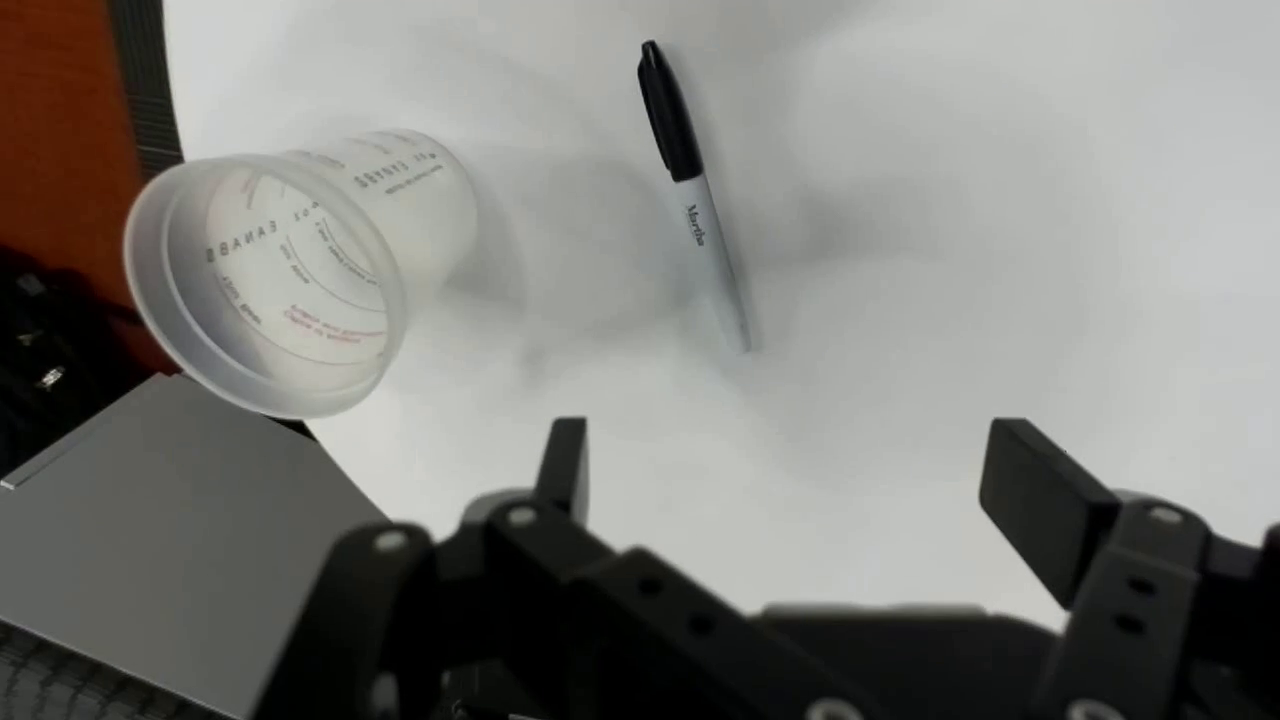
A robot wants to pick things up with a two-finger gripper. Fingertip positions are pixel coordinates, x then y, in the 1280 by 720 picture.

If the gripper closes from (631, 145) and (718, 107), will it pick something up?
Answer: Yes

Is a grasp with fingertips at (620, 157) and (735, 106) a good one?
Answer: Yes

